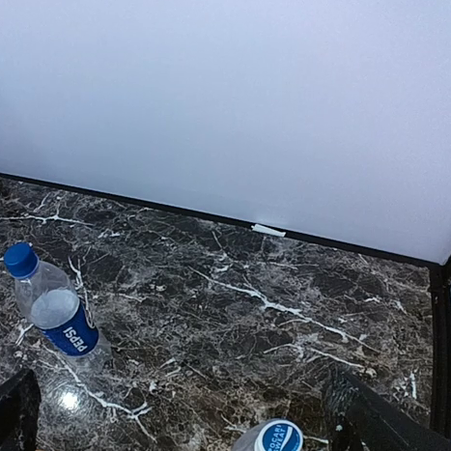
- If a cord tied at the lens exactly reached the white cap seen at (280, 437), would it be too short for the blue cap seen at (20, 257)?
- yes
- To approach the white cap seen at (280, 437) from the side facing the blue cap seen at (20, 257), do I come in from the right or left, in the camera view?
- left
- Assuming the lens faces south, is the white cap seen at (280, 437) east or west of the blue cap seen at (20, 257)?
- west
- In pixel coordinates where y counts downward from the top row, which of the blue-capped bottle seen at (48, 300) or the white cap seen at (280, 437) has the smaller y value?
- the blue-capped bottle
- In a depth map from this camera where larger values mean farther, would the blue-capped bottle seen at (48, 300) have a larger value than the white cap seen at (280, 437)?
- yes
